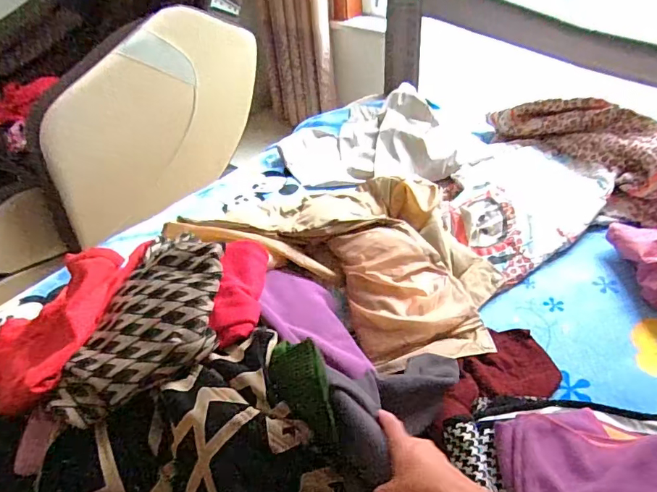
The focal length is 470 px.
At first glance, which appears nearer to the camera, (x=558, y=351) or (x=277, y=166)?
(x=558, y=351)

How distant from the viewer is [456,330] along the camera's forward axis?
79.0 centimetres

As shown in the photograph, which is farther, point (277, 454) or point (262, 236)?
point (262, 236)

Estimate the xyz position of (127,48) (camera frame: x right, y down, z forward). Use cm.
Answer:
(-53.8, -53.2, 128.6)

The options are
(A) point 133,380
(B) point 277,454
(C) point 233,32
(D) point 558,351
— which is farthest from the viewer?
(C) point 233,32

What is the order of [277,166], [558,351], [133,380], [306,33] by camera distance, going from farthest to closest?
[306,33] → [277,166] → [558,351] → [133,380]

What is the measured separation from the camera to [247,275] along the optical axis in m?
0.722

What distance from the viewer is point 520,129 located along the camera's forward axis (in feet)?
3.956

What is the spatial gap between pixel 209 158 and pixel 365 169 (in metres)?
0.679

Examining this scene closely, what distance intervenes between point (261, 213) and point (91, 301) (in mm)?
360

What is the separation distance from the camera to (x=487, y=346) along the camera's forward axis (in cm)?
78.0

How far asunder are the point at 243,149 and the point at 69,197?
3.588ft

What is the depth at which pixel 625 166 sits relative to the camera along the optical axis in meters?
0.991

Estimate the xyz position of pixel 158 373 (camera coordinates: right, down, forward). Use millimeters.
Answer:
(-213, 161, 599)

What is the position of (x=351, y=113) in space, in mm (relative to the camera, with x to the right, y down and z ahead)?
(72, -403, 1411)

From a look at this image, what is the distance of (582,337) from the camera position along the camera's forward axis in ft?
2.628

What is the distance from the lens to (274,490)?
0.514 metres

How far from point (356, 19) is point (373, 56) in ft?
0.578

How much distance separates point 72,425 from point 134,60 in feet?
3.397

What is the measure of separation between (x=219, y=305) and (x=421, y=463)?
1.158 ft

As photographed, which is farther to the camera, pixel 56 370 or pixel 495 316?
pixel 495 316

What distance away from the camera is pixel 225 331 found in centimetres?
63.9

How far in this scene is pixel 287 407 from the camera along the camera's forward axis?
54.2 centimetres
